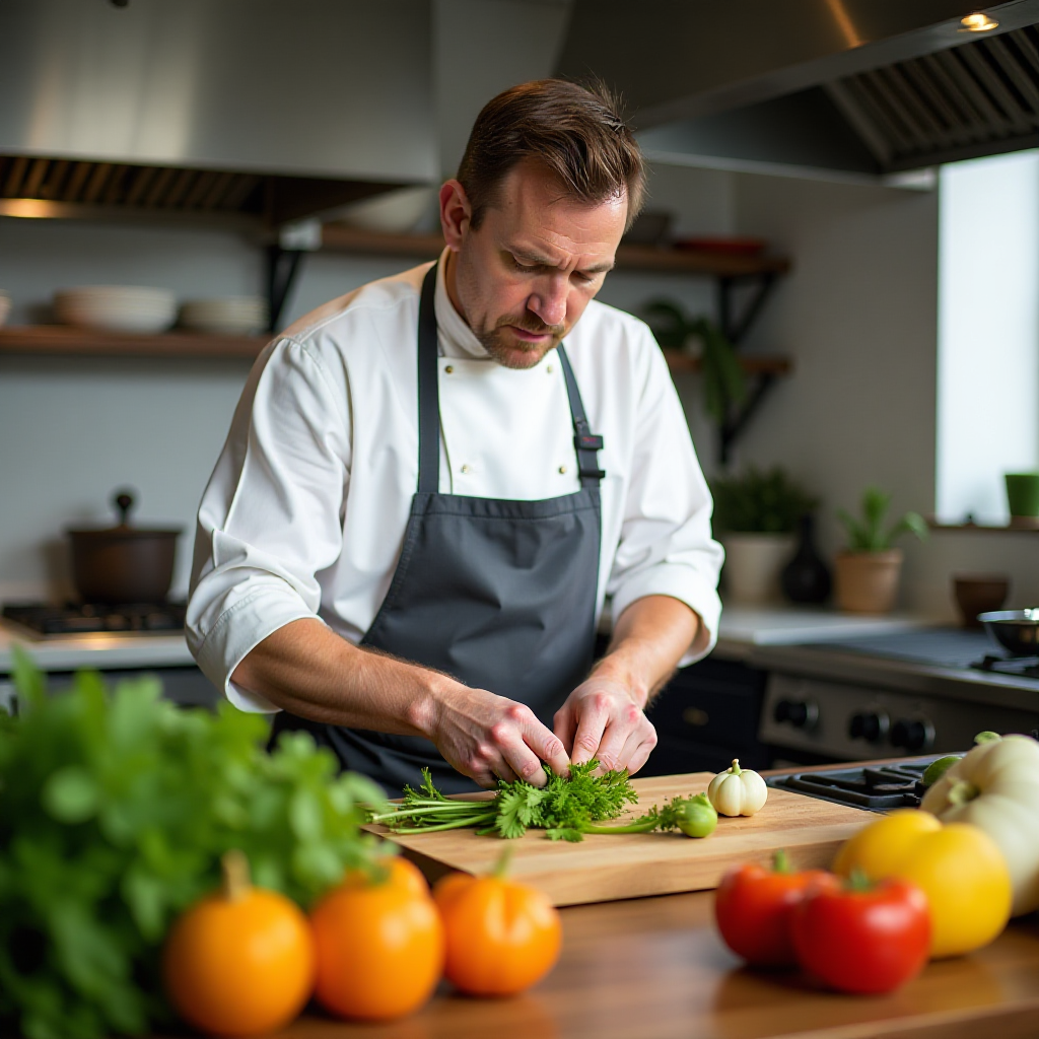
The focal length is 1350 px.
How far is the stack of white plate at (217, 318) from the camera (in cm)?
334.0
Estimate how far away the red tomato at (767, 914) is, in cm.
102.1
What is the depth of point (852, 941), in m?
0.95
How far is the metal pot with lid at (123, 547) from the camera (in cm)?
323.4
